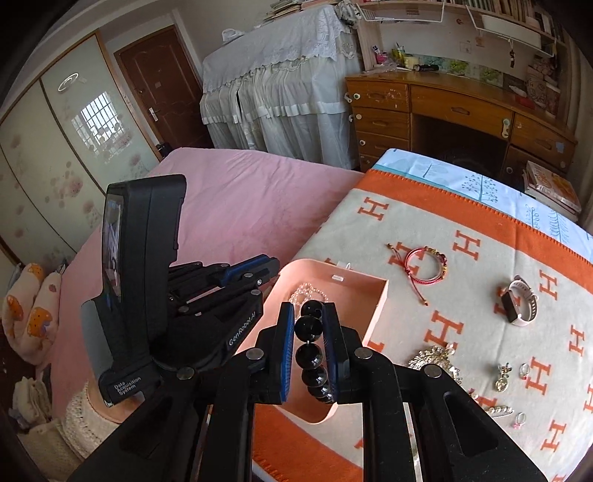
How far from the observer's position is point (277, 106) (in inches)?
48.04

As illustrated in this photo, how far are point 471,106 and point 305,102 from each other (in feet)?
2.912

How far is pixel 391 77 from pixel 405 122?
9.88 inches

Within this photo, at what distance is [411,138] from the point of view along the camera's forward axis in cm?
96.9

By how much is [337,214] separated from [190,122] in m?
3.113

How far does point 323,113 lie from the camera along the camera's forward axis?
1.091 metres

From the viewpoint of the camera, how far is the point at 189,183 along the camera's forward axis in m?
0.963

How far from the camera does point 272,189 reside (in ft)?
2.358

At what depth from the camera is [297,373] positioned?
0.819 ft

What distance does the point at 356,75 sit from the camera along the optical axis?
35.56 inches

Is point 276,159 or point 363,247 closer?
point 363,247

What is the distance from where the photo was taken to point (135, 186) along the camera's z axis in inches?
2.68

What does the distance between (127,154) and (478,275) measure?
2627 millimetres

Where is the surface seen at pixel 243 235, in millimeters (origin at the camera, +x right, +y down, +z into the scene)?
(-180, -55, 628)

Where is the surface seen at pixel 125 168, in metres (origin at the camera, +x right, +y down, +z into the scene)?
(-1.797, -0.850, 1.596)

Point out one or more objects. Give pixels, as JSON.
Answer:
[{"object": "clear bead strand", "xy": [308, 291]}, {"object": "black bead bracelet", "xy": [310, 354]}]

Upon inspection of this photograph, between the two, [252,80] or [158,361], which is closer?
[158,361]

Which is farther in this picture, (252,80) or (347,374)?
(252,80)
